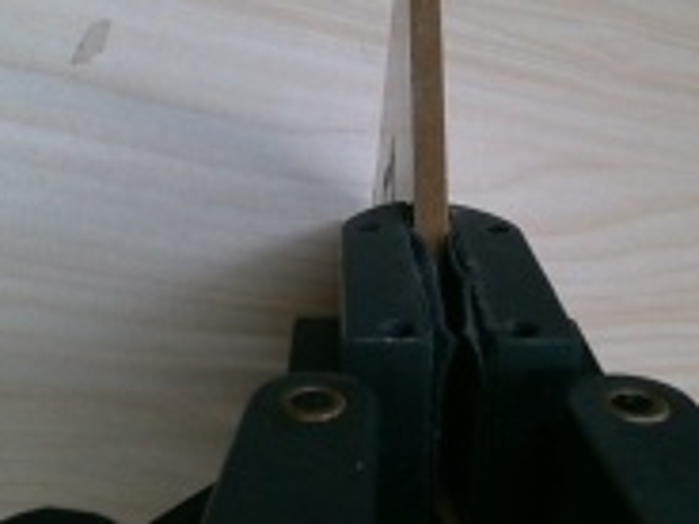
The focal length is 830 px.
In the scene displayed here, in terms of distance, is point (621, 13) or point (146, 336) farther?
point (621, 13)

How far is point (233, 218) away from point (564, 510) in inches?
6.26

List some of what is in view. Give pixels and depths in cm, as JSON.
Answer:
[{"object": "board", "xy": [415, 47], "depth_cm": 11.4}]

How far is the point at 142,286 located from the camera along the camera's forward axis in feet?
0.683

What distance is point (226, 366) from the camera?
0.698 feet

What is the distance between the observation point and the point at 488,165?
271 millimetres

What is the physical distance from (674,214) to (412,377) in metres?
0.253

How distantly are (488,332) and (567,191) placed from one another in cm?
21.2

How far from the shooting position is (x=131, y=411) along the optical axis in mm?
199

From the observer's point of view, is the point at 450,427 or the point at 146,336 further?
the point at 146,336

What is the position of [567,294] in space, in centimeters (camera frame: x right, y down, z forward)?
(7.2, 1.1, 27.2)

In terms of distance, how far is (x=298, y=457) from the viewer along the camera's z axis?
0.068 meters

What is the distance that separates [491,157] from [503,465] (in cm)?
19.9

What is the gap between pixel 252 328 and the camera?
21.9cm

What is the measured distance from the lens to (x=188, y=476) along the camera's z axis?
0.661ft

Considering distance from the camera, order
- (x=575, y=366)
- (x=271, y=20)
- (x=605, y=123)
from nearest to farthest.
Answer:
(x=575, y=366) → (x=271, y=20) → (x=605, y=123)

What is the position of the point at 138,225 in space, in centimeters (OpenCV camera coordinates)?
(-5.4, -0.9, 21.2)

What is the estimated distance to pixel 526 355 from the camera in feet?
0.266
